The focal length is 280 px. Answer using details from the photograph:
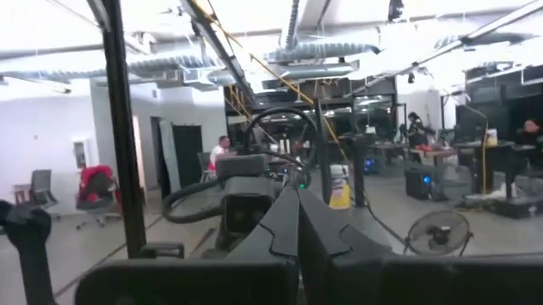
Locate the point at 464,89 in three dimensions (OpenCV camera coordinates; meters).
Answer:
(3.690, -1.202, 5.296)

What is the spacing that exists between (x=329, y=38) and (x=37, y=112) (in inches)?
208.60

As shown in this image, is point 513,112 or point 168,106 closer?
point 513,112

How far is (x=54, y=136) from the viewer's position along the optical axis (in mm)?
4938

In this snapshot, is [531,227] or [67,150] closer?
[531,227]

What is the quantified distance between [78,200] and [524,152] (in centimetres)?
729.5

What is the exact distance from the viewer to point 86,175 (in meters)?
5.019

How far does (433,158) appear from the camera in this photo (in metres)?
5.330

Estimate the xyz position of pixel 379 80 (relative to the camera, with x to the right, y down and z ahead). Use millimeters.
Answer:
(2340, -1572, 6045)

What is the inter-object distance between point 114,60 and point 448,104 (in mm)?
6133

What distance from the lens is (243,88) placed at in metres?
5.643

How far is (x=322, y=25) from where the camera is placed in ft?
15.459

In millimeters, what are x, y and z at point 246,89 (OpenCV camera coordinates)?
(-513, -1289, 5711)

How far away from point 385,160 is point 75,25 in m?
6.154

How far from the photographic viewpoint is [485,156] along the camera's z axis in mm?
4259

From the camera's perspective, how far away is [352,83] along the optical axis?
618.3cm

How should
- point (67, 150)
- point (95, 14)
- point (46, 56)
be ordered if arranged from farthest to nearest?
point (67, 150) → point (46, 56) → point (95, 14)

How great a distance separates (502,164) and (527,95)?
5.495 ft

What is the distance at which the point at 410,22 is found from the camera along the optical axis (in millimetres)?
4582

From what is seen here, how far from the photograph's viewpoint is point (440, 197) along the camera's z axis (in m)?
4.962

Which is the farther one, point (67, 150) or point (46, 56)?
point (67, 150)

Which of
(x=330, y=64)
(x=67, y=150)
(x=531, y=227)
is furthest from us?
(x=330, y=64)

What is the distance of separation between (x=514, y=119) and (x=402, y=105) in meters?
1.855
